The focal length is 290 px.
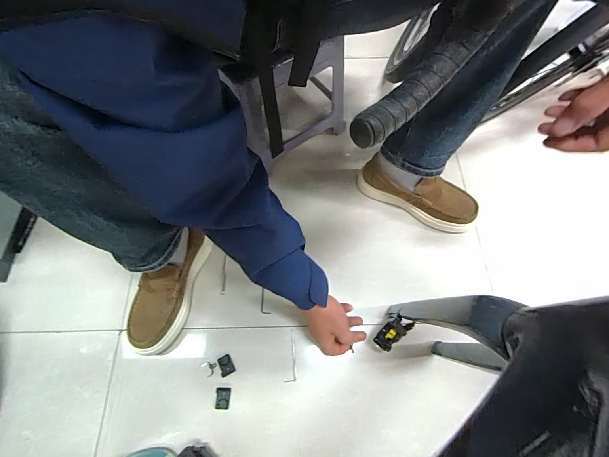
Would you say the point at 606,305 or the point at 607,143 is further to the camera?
the point at 607,143

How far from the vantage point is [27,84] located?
0.204 metres

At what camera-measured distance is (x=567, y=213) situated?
1.175 metres

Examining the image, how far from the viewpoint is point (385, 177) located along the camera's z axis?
0.640m

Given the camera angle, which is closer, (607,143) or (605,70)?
(607,143)

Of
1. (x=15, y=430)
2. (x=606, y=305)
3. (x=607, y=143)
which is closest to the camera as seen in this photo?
(x=606, y=305)

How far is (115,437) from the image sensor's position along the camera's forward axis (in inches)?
20.55

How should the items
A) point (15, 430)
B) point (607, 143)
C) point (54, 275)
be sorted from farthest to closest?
point (54, 275), point (15, 430), point (607, 143)

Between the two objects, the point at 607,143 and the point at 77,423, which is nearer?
the point at 607,143

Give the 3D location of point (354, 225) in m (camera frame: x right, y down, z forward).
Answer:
(0.116, -0.007, 0.686)

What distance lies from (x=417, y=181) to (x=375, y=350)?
0.353 meters

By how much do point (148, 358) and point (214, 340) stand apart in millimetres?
129

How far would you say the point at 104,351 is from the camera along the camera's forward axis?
575 mm

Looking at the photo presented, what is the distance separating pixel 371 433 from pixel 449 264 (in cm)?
37.0

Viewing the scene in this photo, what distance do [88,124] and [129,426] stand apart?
0.549 meters

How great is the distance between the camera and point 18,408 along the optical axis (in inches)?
20.90

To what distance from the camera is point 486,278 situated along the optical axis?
62.6 centimetres

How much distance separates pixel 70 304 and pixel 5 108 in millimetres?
544

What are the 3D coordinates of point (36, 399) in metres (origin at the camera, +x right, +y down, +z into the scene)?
(-0.490, 0.312, 0.539)

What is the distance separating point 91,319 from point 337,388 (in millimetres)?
513

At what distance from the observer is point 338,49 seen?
0.589 metres

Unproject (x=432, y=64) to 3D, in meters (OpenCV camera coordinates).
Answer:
(0.110, -0.141, 0.255)

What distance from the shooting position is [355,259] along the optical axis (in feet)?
2.168
